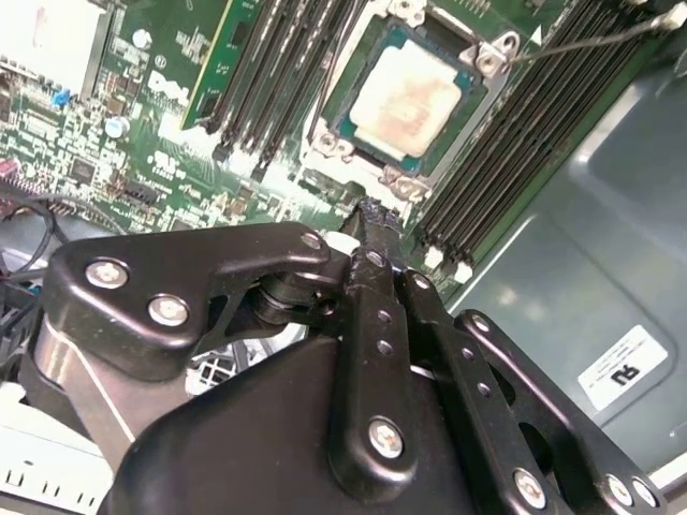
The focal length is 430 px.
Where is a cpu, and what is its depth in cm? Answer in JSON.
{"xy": [409, 99], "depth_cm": 20.1}
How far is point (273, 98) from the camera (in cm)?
20.6
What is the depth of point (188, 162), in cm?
22.5
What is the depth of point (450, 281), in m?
0.262
